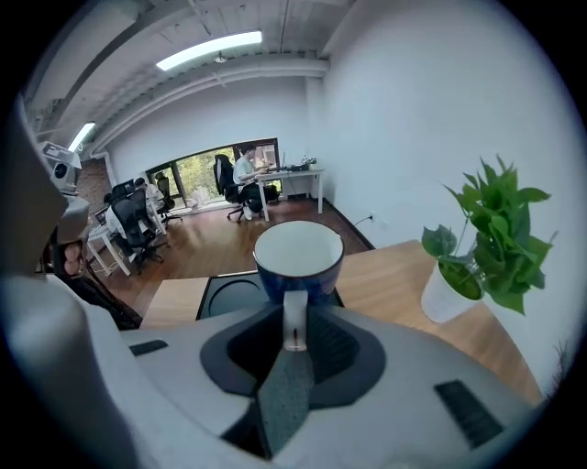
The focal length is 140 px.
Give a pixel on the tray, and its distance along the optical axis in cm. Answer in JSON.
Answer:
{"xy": [220, 295], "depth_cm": 18.5}

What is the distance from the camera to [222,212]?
293.4cm

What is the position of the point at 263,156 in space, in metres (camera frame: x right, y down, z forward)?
(-0.679, -1.726, 2.854)

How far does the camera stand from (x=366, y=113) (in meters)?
1.060

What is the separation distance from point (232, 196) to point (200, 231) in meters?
0.896

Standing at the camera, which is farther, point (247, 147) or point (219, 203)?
point (219, 203)

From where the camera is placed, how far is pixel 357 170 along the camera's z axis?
58.81 inches

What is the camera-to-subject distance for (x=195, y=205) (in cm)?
306.9

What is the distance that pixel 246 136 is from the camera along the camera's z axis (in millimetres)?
2495

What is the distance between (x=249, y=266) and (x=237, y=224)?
110.5 cm

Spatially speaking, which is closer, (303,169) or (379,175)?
(379,175)

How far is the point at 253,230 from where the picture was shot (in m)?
2.145

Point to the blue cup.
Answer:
(297, 262)

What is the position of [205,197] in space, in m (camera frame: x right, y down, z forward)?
(-2.277, -0.907, 3.174)

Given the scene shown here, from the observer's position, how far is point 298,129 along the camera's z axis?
2.529 meters

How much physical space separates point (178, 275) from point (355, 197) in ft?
8.092

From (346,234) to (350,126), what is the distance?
140.9 cm

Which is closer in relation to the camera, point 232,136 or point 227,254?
point 227,254

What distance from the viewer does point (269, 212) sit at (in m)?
2.620
